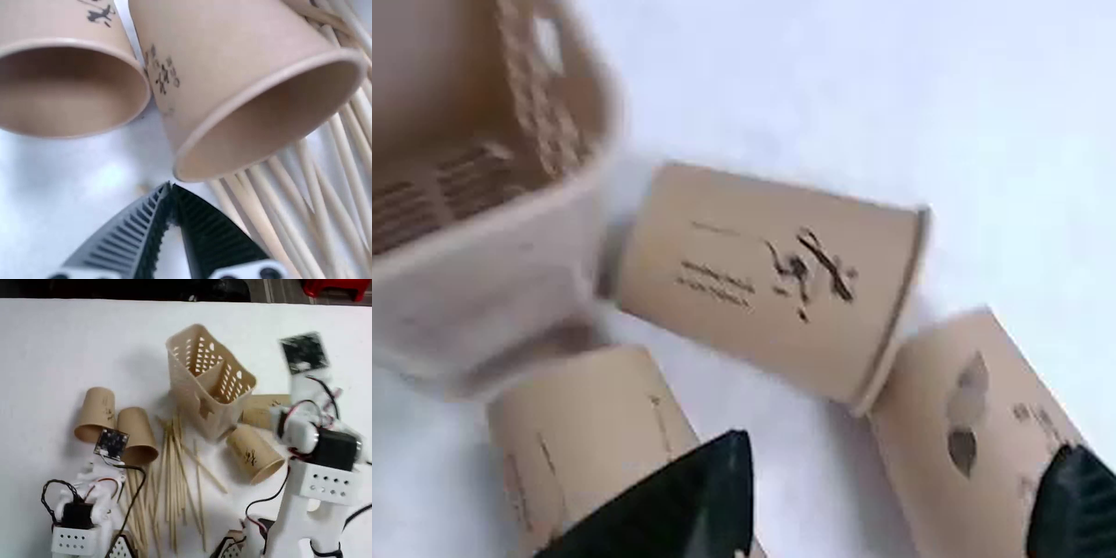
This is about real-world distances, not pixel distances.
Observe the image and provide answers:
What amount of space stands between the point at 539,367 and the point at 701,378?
5.5 cm

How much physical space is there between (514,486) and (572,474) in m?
0.021

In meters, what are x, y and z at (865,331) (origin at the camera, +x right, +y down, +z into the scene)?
(0.036, 0.015, 0.243)

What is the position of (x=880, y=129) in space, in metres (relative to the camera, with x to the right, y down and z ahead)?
(0.052, -0.057, 0.323)

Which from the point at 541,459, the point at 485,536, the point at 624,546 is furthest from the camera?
the point at 485,536

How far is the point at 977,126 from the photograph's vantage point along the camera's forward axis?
329 millimetres

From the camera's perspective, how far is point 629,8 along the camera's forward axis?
32.1cm

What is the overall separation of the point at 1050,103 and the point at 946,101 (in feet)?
0.146

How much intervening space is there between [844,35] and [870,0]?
1.9 centimetres

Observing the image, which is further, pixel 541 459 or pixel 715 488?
pixel 541 459

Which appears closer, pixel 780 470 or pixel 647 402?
pixel 647 402

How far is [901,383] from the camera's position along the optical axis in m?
0.262

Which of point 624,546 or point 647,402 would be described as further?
point 647,402

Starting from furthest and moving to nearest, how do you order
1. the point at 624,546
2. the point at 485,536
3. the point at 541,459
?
1. the point at 485,536
2. the point at 541,459
3. the point at 624,546

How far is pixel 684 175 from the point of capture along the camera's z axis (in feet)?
0.881

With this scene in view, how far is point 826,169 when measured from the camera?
0.317m

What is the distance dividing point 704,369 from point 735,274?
56mm

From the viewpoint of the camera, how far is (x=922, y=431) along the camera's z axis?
0.833 ft

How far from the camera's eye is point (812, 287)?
24.6cm

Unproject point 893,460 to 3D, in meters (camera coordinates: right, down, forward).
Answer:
(0.049, 0.060, 0.267)

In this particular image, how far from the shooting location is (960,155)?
1.068ft

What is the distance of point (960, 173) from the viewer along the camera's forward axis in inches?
12.75

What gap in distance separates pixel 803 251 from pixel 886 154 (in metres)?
0.092
